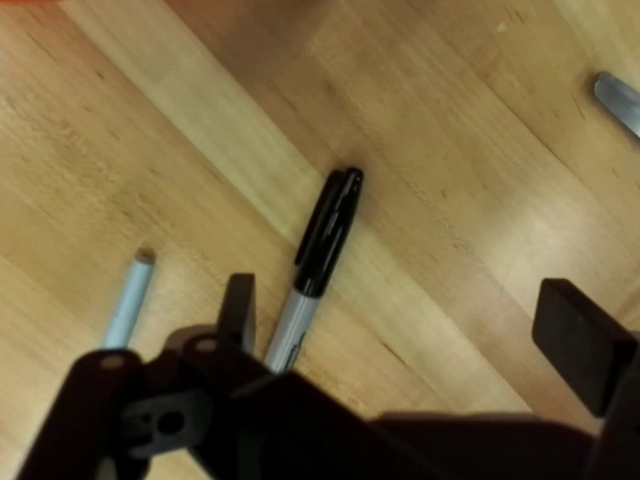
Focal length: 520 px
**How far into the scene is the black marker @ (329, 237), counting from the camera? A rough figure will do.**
around 190 millimetres

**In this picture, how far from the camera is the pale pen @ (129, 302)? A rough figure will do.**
around 186 millimetres

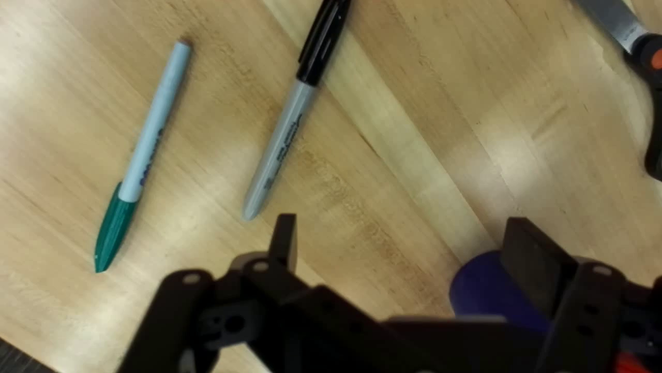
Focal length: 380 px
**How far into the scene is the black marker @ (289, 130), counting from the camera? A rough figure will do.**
around 199 millimetres

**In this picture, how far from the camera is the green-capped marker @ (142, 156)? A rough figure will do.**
around 196 millimetres

